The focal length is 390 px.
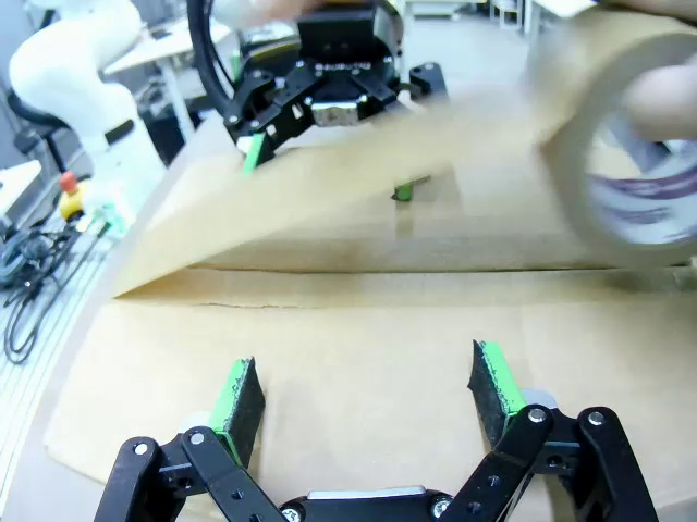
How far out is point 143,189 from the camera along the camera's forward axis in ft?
1.943

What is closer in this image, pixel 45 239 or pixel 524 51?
pixel 45 239

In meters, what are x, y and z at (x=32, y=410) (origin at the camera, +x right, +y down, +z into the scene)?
(-0.454, 0.202, 0.410)

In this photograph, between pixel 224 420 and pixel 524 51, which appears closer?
pixel 224 420

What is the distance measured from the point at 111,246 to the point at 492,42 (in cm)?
386.7

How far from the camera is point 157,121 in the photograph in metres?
1.660

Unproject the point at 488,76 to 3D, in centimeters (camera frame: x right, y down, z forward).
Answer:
(105.3, -146.6, 264.1)

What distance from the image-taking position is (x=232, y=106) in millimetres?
246

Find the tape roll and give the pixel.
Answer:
[632,152]

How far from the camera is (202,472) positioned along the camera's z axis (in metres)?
0.085

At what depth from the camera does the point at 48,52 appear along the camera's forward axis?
365 mm

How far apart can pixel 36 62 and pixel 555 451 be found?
64.5 centimetres

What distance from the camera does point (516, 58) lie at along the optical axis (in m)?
2.939

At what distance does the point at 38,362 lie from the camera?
0.464 meters

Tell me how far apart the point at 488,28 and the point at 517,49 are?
0.796 meters

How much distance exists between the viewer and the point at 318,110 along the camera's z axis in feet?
0.805

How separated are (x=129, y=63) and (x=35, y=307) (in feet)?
4.587

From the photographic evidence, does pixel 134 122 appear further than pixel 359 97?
Yes
